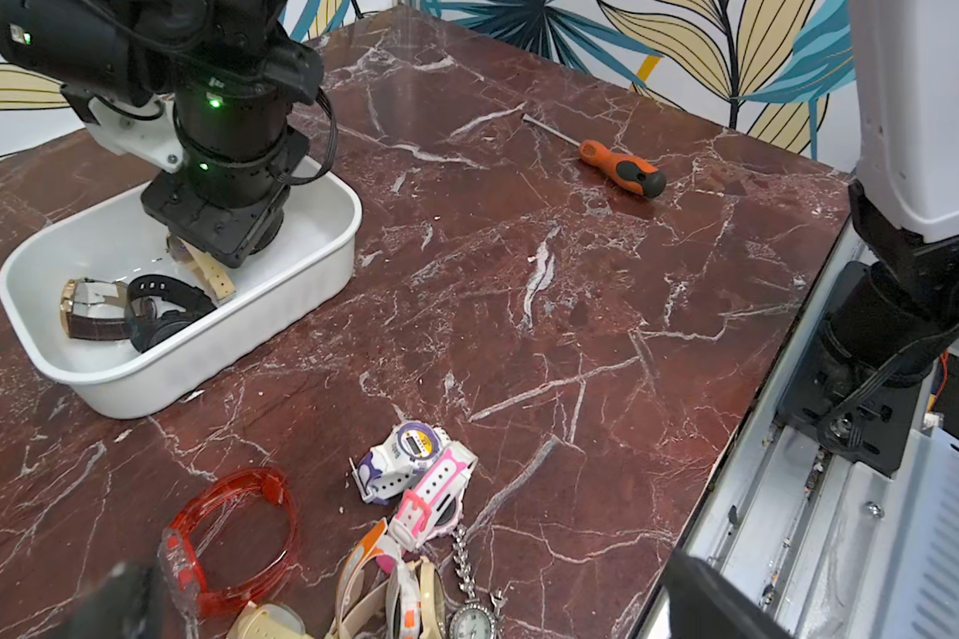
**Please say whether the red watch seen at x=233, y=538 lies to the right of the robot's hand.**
No.

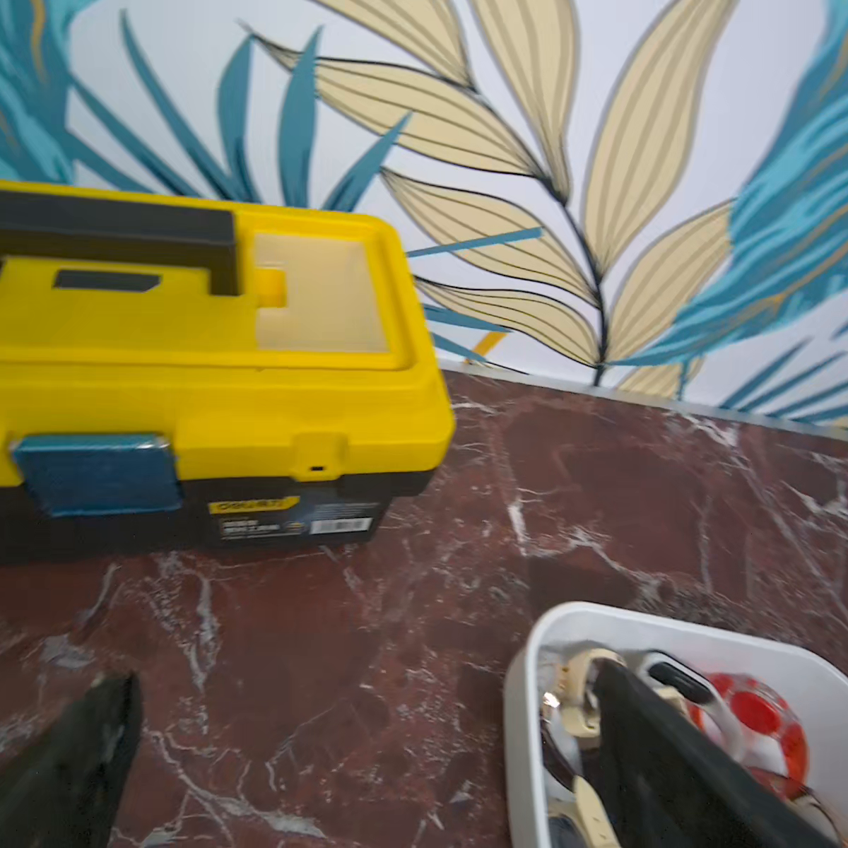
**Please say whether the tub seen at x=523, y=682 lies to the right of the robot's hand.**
Yes.

